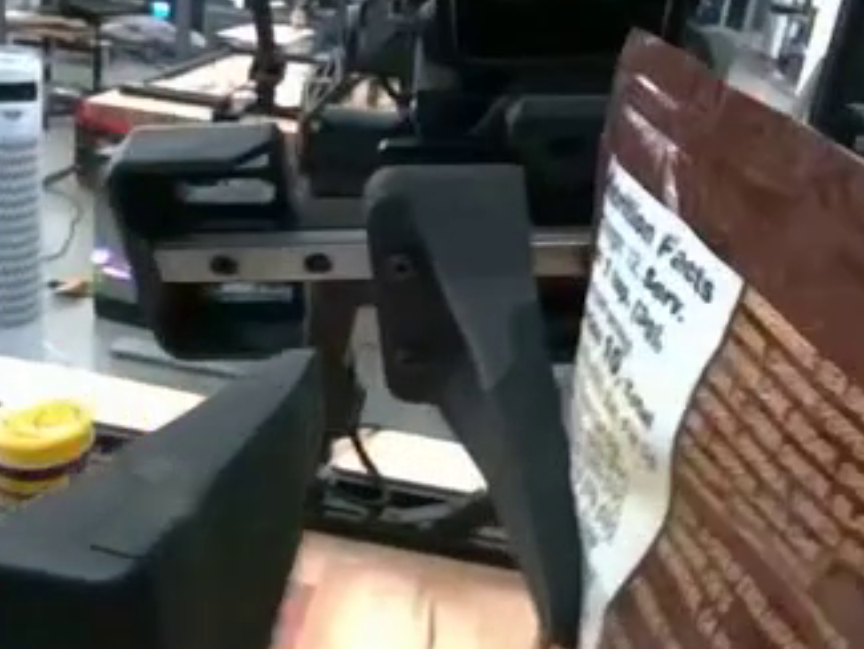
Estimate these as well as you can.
Q1. L/R offset to the packet located at column 822, row 344 from the tips?
(A) 0.9 inches to the left
(B) 0.9 inches to the right
A1. (B)

Q2. Figure out the distance from the fingertips to the yellow jar located at column 38, row 437.
(A) 7.0 inches
(B) 14.7 inches
(C) 1.6 inches
(D) 3.3 inches
A2. (B)

Q3. In the wrist-mounted camera's frame, is an up or a down shift needed to point at the packet located at column 822, row 344?
(A) down
(B) up
A3. (B)

Q4. Please tell me the depth of the packet located at column 822, row 344 as seen from the camera.
(A) 2.9 inches
(B) 1.6 inches
A4. (A)

